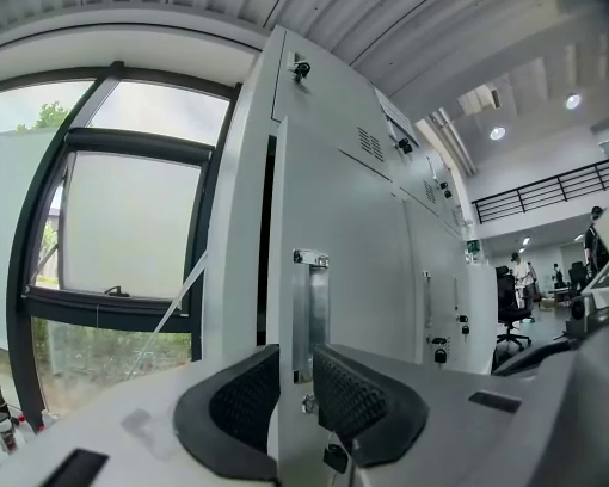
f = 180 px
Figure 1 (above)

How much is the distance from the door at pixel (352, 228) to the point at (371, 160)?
I'd say 190 millimeters.

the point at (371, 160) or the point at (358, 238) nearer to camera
It looks like the point at (358, 238) is nearer.

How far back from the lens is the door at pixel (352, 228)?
Depth: 207 millimeters.

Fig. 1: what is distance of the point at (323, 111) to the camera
Estimated at 272 millimeters.

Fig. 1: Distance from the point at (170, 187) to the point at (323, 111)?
Straight line: 907 millimeters.

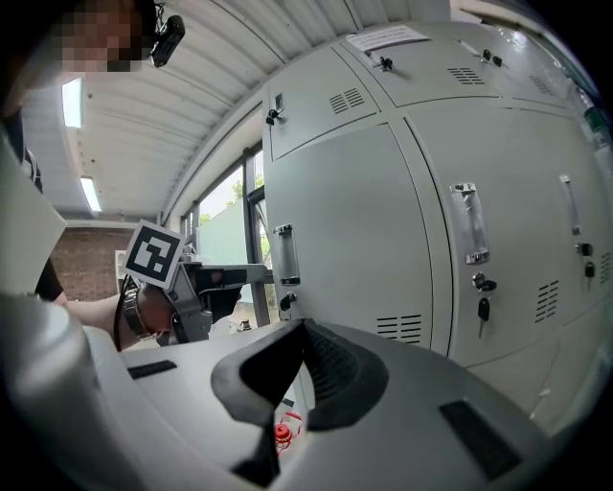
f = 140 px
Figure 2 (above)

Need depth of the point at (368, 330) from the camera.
199 millimeters or so.

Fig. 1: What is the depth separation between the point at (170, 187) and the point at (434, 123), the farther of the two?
Roughly 2935 millimeters farther from the camera.

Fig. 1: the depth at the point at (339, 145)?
269 millimeters or so.

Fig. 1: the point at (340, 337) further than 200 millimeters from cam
nope

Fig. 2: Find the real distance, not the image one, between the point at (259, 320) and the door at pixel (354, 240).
Close to 1422 millimeters.

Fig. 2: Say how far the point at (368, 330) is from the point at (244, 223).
approx 1453 millimeters

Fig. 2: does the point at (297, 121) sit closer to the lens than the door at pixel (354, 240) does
nope

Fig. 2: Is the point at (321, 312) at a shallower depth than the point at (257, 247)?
yep

